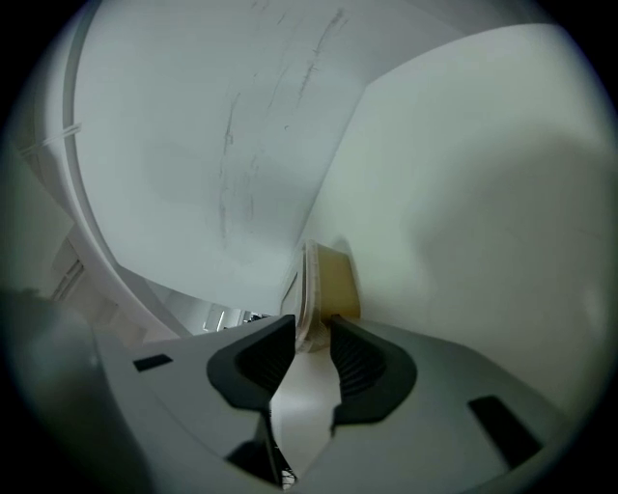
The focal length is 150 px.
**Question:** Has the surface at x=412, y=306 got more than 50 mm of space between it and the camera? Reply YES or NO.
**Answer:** YES

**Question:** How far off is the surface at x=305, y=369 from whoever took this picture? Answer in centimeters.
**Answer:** I'd say 20.5 cm.

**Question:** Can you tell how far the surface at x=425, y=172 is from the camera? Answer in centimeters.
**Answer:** 8.9 cm, roughly.

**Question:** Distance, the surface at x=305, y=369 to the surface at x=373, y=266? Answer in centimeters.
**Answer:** About 21.6 cm apart.

